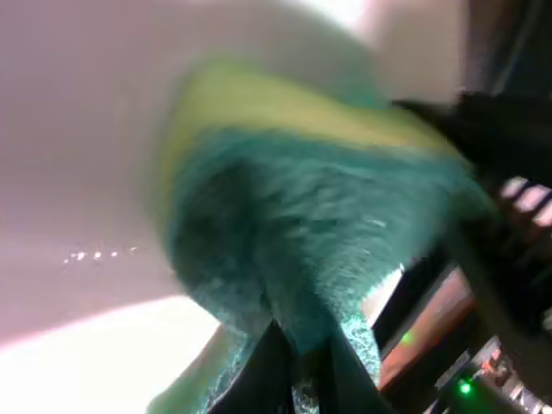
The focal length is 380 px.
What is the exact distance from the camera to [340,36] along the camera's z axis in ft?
0.29

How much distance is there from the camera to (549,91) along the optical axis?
0.15 m

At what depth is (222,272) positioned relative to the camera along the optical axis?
0.09 metres

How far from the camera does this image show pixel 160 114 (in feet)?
0.24

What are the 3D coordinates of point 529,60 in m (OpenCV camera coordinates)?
(0.100, -0.058, 0.140)

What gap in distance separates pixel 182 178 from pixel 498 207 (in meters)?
0.08

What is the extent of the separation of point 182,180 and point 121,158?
0.01m

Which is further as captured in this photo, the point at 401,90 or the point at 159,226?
the point at 401,90

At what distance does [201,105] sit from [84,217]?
32 mm

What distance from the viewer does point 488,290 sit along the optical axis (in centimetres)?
9.0

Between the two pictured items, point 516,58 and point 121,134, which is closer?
point 121,134

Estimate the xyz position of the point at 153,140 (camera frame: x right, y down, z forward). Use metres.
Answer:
(-0.024, -0.013, 0.076)

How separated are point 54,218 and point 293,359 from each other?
0.182 feet

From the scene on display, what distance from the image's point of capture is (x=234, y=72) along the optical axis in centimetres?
8.0

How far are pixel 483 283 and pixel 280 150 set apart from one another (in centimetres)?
6.1

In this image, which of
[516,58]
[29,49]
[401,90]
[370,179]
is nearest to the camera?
[29,49]

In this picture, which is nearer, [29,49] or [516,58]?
[29,49]

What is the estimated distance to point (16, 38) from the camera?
58 mm

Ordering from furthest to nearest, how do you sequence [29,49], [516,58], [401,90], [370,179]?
[516,58], [401,90], [370,179], [29,49]

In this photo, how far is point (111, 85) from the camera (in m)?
0.07

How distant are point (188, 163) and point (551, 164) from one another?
76 millimetres

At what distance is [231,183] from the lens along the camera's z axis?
0.268 feet

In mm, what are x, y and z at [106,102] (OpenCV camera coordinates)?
(-30, -19, 68)
